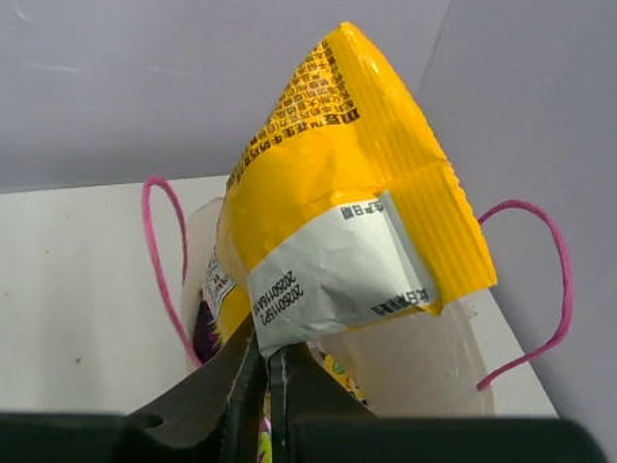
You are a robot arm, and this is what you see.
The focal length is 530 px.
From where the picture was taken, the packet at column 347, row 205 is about 9.9 centimetres away.
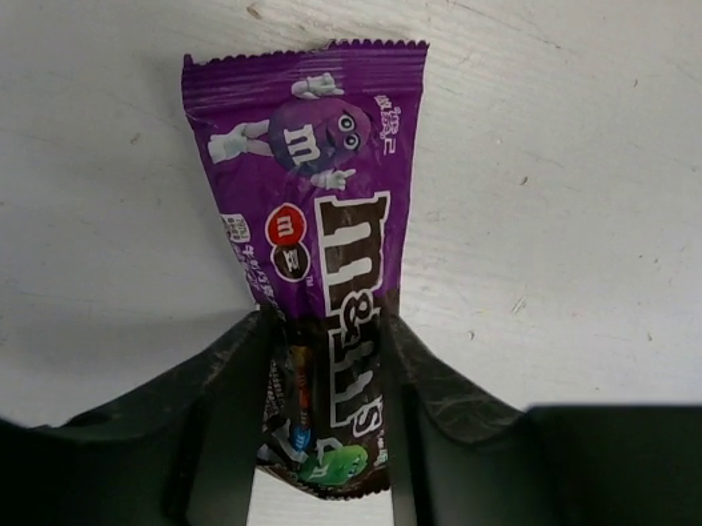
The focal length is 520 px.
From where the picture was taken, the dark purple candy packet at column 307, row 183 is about 12.7 centimetres away.
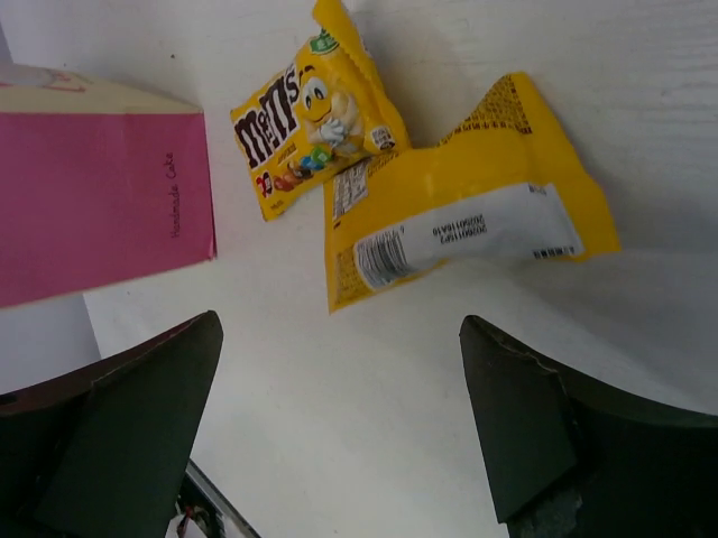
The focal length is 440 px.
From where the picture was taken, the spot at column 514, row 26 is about 13.6 centimetres away.
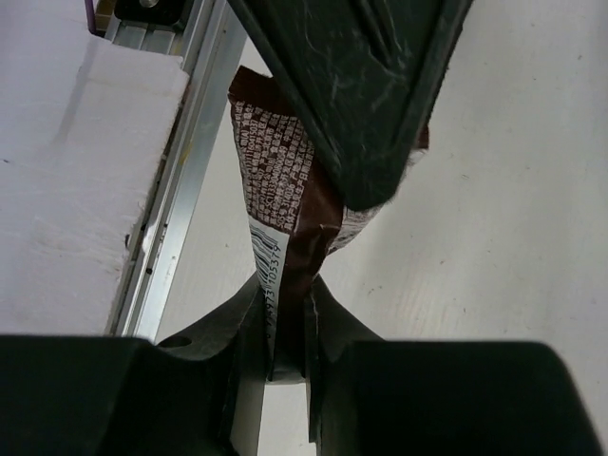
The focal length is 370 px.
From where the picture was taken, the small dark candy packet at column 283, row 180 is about 9.6 centimetres away.
